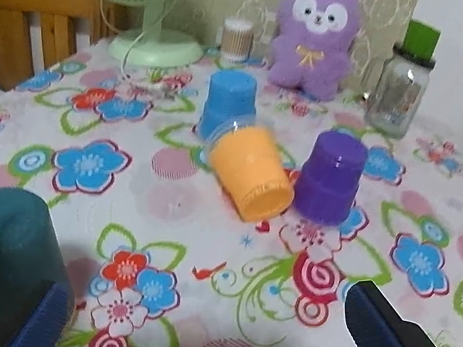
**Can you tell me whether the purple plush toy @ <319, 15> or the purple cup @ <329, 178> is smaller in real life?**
purple cup

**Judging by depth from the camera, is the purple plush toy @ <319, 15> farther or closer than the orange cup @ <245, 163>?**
farther

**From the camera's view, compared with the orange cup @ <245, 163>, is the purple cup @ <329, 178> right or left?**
right

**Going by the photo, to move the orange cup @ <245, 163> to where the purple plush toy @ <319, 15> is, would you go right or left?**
right

